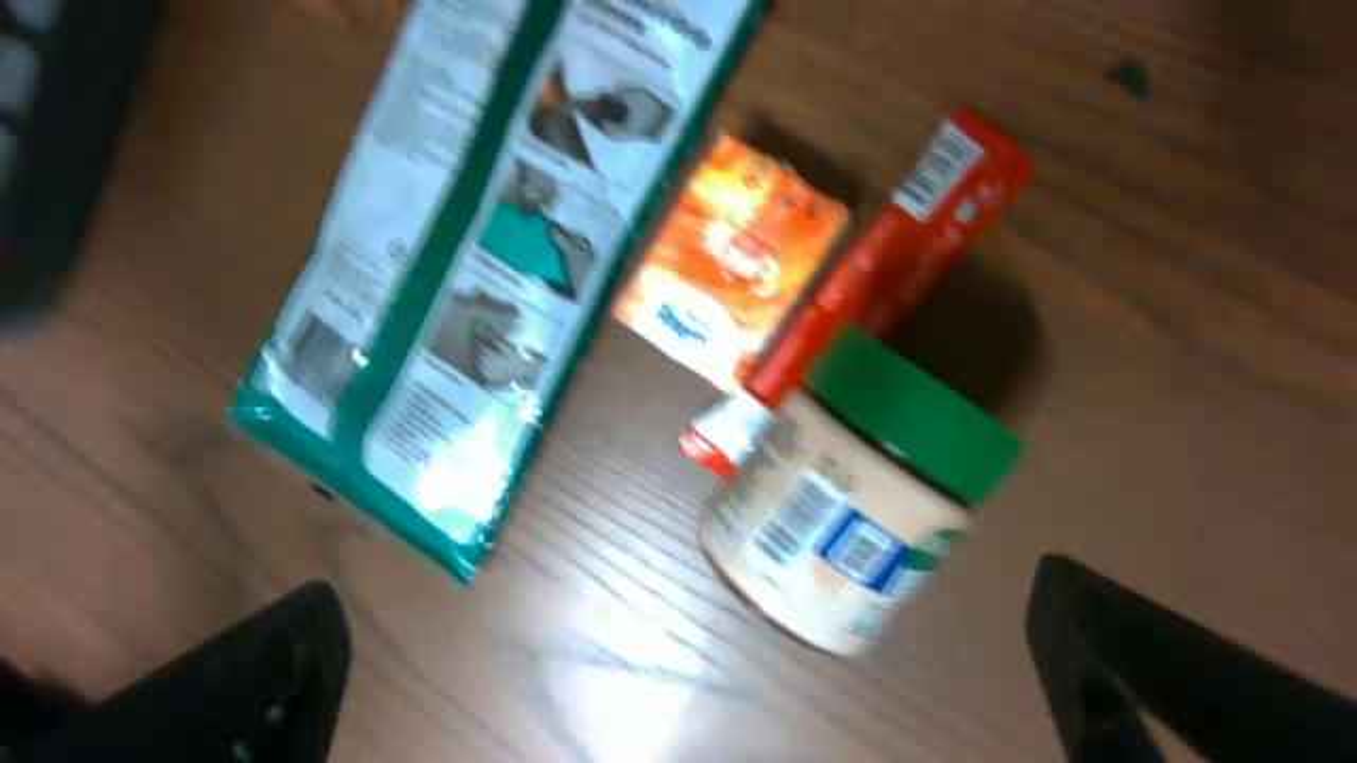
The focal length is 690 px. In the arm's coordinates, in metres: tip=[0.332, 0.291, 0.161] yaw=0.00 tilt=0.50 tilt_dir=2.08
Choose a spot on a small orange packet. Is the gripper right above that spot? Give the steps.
Small orange packet: at (743, 246)
Going straight down, the gripper lands at: (767, 500)
Gap right in the image ≈ -0.013 m
Gap up in the image ≈ 0.079 m
Image right, in the arm's axes = (cos(yaw), sin(yaw)) = (cos(0.00), sin(0.00)) = (1.000, 0.000)
Image up, in the arm's axes = (-sin(yaw), cos(yaw)) = (0.000, 1.000)
Move = gap right × image right + gap up × image up = -0.013 × (1.000, 0.000) + 0.079 × (0.000, 1.000) = (-0.013, 0.079) m
New position = tip + move = (0.332, 0.291) + (-0.013, 0.079) = (0.319, 0.370) m
Distance to move = √((-0.013)² + 0.079²) = 0.080 m
Lined up (within 0.02 m)? 0.080 ≥ 0.02, so no
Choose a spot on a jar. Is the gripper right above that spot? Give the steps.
Jar: at (836, 522)
Going straight down, the gripper lands at: (767, 500)
Gap right in the image ≈ 0.019 m
Gap up in the image ≈ -0.004 m
Image right, in the arm's axes = (cos(yaw), sin(yaw)) = (cos(0.00), sin(0.00)) = (1.000, 0.000)
Image up, in the arm's axes = (-sin(yaw), cos(yaw)) = (0.000, 1.000)
Move = gap right × image right + gap up × image up = 0.019 × (1.000, 0.000) + (-0.004) × (0.000, 1.000) = (0.019, -0.004) m
New position = tip + move = (0.332, 0.291) + (0.019, -0.004) = (0.351, 0.287) m
Distance to move = √(0.019² + (-0.004)²) = 0.019 m
Lined up (within 0.02 m)? 0.019 < 0.02, so yes
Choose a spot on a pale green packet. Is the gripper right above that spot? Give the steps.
Pale green packet: at (543, 98)
Going straight down, the gripper lands at: (767, 500)
Gap right in the image ≈ -0.089 m
Gap up in the image ≈ 0.140 m
Image right, in the arm's axes = (cos(yaw), sin(yaw)) = (cos(0.00), sin(0.00)) = (1.000, 0.000)
Image up, in the arm's axes = (-sin(yaw), cos(yaw)) = (0.000, 1.000)
Move = gap right × image right + gap up × image up = -0.089 × (1.000, 0.000) + 0.140 × (0.000, 1.000) = (-0.089, 0.140) m
New position = tip + move = (0.332, 0.291) + (-0.089, 0.140) = (0.243, 0.431) m
Distance to move = √((-0.089)² + 0.140²) = 0.166 m
Lined up (within 0.02 m)? 0.166 ≥ 0.02, so no
